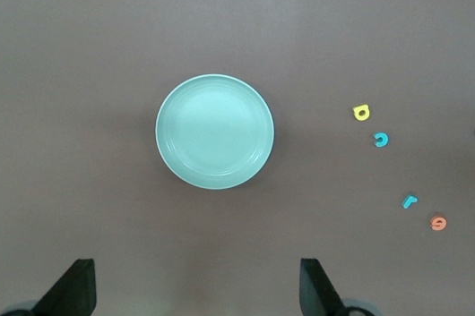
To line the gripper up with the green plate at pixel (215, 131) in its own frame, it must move 3.0 centimetres up.
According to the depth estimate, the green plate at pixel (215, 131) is 60.2 centimetres from the camera.
